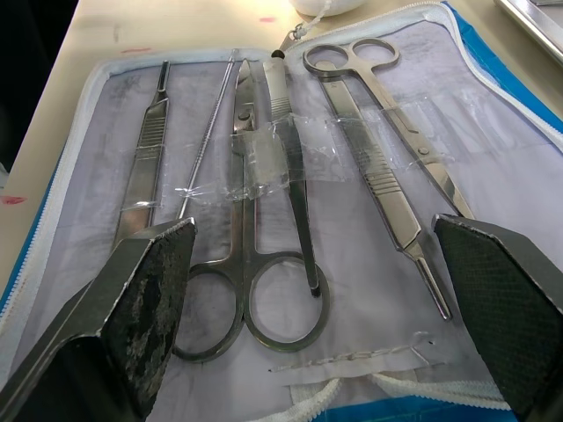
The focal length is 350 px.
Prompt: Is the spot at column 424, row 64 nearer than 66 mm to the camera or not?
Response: no

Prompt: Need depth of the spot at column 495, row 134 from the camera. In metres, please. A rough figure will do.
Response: 0.12 m

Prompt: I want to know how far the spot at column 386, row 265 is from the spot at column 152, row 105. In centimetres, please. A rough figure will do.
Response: 11 cm

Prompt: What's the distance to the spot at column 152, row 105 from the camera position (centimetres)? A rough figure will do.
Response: 14 cm

